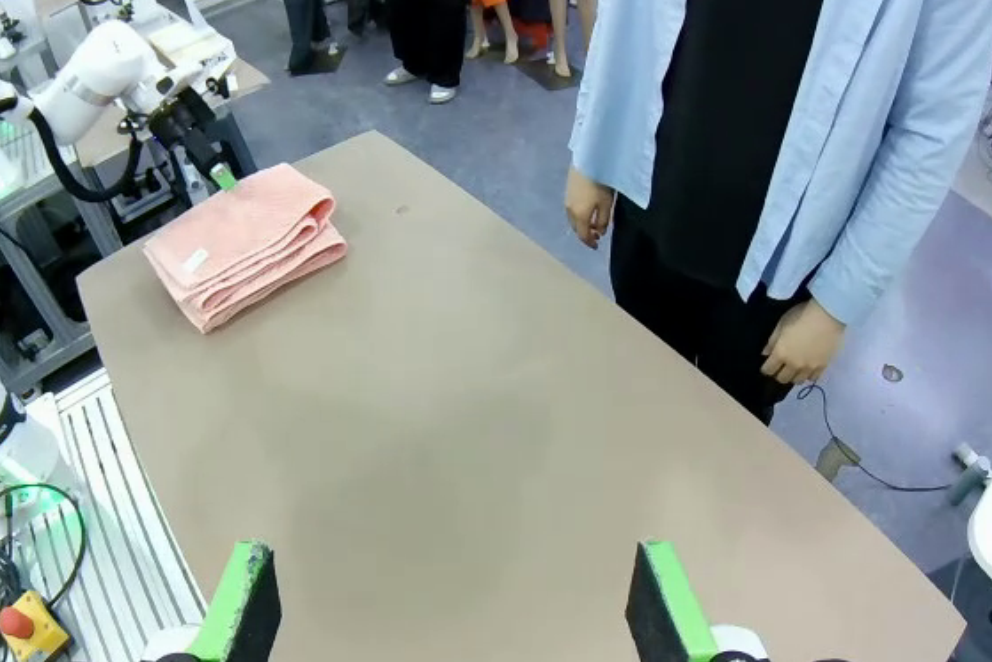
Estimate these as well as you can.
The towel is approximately 27.0 centimeters in width.
